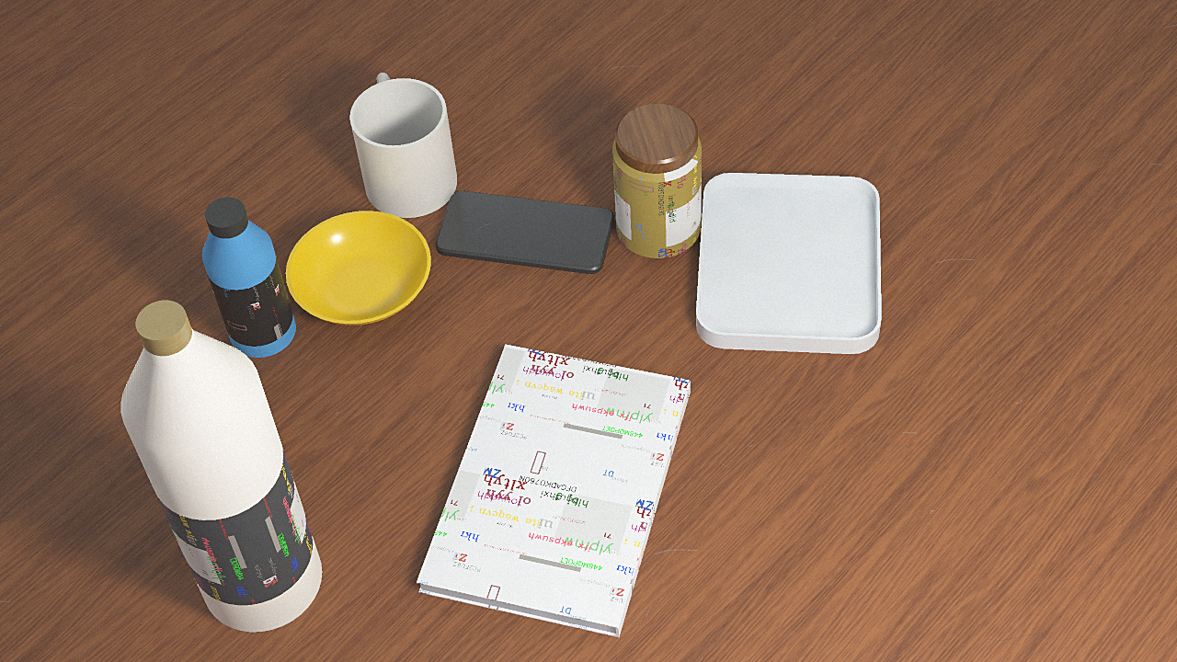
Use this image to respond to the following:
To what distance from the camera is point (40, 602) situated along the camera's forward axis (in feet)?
4.224

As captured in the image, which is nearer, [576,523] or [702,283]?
[576,523]

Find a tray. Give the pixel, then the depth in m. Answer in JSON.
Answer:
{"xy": [790, 264], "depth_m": 1.443}

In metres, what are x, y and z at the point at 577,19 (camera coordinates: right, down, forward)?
(-0.011, -0.289, 1.635)

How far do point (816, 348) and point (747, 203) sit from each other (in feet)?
0.533

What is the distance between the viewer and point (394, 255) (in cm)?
146.3

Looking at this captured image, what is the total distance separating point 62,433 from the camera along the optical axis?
1.378 meters

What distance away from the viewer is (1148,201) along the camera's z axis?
1470 mm

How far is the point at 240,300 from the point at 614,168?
0.311 metres

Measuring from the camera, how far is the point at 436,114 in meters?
1.489

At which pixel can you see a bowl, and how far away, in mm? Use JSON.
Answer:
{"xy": [358, 268], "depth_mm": 1461}

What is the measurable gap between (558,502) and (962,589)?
298 mm

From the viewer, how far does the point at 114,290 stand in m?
1.464

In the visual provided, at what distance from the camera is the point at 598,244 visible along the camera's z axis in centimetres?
145.9

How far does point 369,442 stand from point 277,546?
17.9 cm

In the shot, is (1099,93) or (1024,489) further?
(1099,93)

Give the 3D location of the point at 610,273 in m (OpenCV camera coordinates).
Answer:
(0.018, -0.047, 1.450)

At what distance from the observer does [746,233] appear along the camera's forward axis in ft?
4.806

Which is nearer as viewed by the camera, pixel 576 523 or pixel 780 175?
pixel 576 523
